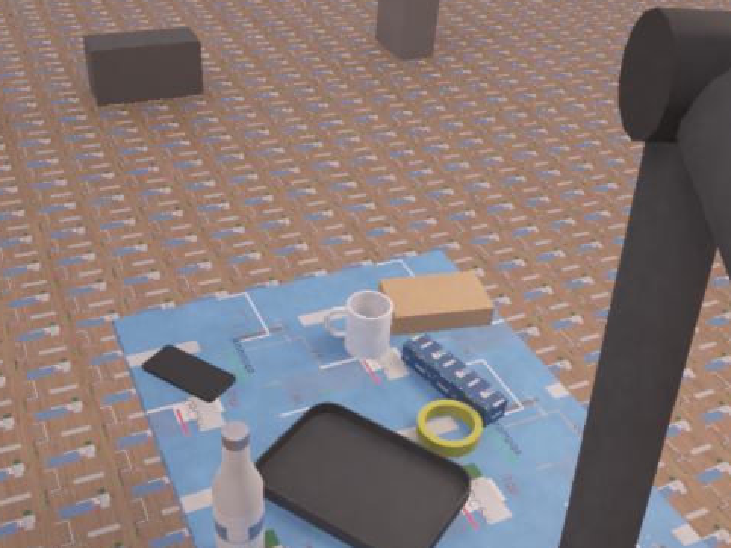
camera to the spot at pixel column 592, row 265 distance pls
(in centimeters) Answer in a sentence.
In this image, the depth of the spot at pixel column 592, row 265 is roughly 281.5 centimeters.
Estimate the extra distance from the camera to the box seen at column 438, row 303 compared with the bottle seen at column 238, row 504. (in centimeters) Answer in a sentence.
The box seen at column 438, row 303 is farther from the camera than the bottle seen at column 238, row 504 by 50.0 centimeters.
Camera distance of the tray seen at column 365, row 485 in centimeters? Answer in a sentence.
The scene depth at the tray seen at column 365, row 485 is 116.7 centimeters.
how far away is the spot at pixel column 447, row 362 from the camera in this shot
(in centimeters) Answer in a sentence.
Along the camera's viewing axis, the spot at pixel column 447, row 362 is 133.6 centimeters out.
what's the gap in depth from the spot at pixel column 674, row 329 to the spot at pixel column 179, row 482
(in centimeters) Answer in a sentence.
The camera's distance to the spot at pixel column 179, row 482 is greater than its distance to the spot at pixel column 674, row 329 by 45.3 centimeters.
What depth would a depth sensor at the camera report for the spot at pixel column 416, row 308 in centimeters? Answer in a sentence.
The spot at pixel column 416, row 308 is at a depth of 144.4 centimeters.
